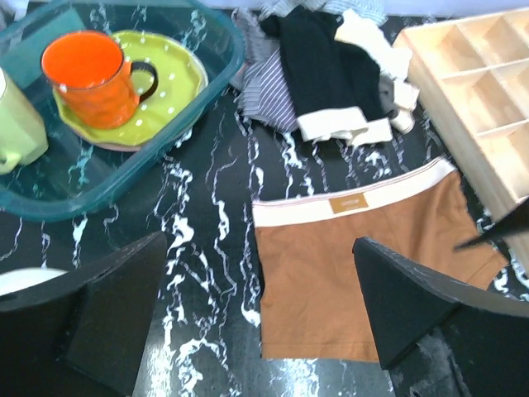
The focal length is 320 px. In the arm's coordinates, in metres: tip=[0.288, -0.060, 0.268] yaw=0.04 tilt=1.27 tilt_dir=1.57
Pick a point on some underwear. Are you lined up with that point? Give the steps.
Underwear: pixel (414, 212)
Going straight down, the gripper lands at: (235, 301)
Error right in the image ~ 0.251 m
Error up in the image ~ 0.127 m
Image right, in the arm's axes = (cos(yaw), sin(yaw)) = (cos(0.04), sin(0.04)) = (0.999, 0.040)
Image up, in the arm's axes = (-sin(yaw), cos(yaw)) = (-0.040, 0.999)
Move = error right * image right + error up * image up = 0.251 * (0.999, 0.040) + 0.127 * (-0.040, 0.999) = (0.246, 0.137) m
Target = tip + move = (0.288, -0.060) + (0.246, 0.137) = (0.534, 0.077) m
Distance to move = sqrt(0.246**2 + 0.137**2) = 0.282 m
Lined up (within 0.02 m)? 0.282 >= 0.02, so no
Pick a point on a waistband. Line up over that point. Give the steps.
Waistband: pixel (320, 207)
Going straight down, the gripper lands at: (235, 301)
Error right in the image ~ 0.112 m
Error up in the image ~ 0.129 m
Image right, in the arm's axes = (cos(yaw), sin(yaw)) = (cos(0.04), sin(0.04)) = (0.999, 0.040)
Image up, in the arm's axes = (-sin(yaw), cos(yaw)) = (-0.040, 0.999)
Move = error right * image right + error up * image up = 0.112 * (0.999, 0.040) + 0.129 * (-0.040, 0.999) = (0.107, 0.133) m
Target = tip + move = (0.288, -0.060) + (0.107, 0.133) = (0.395, 0.073) m
Distance to move = sqrt(0.107**2 + 0.133**2) = 0.171 m
Lined up before moving (within 0.02 m)? 0.171 >= 0.02, so no
